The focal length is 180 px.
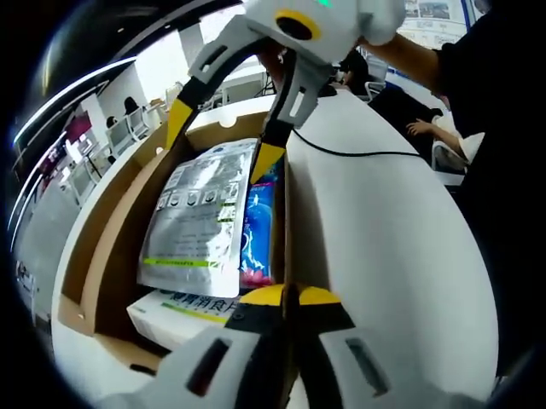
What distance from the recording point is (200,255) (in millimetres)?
127

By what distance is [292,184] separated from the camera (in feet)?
0.824

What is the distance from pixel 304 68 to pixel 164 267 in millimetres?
203

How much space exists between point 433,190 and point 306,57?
0.826ft

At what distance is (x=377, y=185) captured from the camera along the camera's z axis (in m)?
0.228

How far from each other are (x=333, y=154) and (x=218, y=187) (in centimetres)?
20.1

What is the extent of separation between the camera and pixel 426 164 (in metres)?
0.244

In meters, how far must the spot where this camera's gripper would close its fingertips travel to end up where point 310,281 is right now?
0.049

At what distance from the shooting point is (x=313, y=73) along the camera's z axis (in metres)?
0.116

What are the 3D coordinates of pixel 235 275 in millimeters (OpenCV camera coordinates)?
(-35, 48, 117)

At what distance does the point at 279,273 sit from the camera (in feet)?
0.417

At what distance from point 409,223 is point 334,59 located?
19.2 cm

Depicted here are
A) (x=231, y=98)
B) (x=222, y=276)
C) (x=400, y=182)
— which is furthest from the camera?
(x=231, y=98)

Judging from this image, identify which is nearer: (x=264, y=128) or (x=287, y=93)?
(x=287, y=93)

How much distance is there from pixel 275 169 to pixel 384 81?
2.320m

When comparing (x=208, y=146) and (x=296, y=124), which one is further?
(x=208, y=146)

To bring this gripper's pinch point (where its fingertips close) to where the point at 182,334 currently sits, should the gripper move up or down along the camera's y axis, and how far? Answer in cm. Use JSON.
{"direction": "down", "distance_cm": 3.2}

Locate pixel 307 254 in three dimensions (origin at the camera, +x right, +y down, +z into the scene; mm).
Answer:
(23, 48, 180)

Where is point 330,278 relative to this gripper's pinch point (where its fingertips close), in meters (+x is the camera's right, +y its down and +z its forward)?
(0.046, 0.018, 0.035)

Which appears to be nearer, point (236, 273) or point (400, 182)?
point (236, 273)

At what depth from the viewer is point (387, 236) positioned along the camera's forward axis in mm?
177

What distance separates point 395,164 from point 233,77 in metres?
2.262

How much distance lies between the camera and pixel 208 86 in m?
0.110

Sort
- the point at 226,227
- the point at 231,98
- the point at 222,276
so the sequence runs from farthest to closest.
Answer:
the point at 231,98 > the point at 226,227 > the point at 222,276

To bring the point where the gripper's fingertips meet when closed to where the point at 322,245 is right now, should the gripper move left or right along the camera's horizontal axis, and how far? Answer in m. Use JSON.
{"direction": "right", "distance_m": 0.042}

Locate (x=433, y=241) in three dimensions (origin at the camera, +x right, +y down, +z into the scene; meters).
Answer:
(0.178, 0.041, 0.157)

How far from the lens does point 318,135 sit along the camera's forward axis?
1.109 ft
